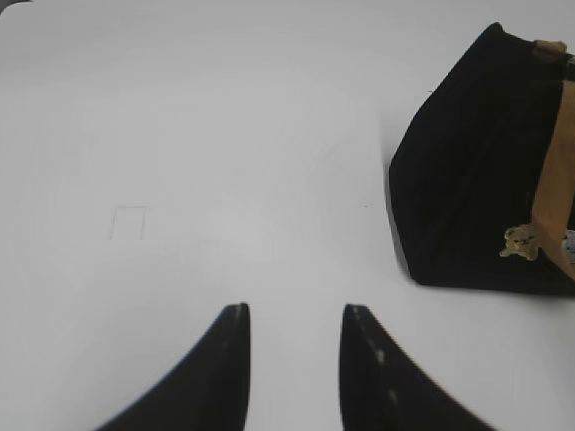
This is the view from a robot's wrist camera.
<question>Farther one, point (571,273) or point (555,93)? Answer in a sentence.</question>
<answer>As for point (571,273) and point (555,93), the farther away is point (571,273).</answer>
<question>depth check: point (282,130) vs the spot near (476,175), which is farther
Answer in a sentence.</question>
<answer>As for point (282,130) and the spot near (476,175), the farther away is point (282,130).</answer>
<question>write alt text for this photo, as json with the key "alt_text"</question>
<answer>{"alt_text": "two dark gripper fingers over a mostly bare white surface, with a black object with brown and gold parts at the right edge"}</answer>
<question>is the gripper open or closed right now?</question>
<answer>it's open, with a clear gap between its two fingers.</answer>
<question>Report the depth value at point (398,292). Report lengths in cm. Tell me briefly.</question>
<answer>Measured from the camera, point (398,292) is 42.8 cm away.</answer>
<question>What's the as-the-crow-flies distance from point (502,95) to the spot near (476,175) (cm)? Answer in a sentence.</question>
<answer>Going straight from point (502,95) to the spot near (476,175) covers 6.0 cm.</answer>
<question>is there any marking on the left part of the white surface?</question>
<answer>yes, there's a faint thin outline there that looks like three sides of a rectangle.</answer>
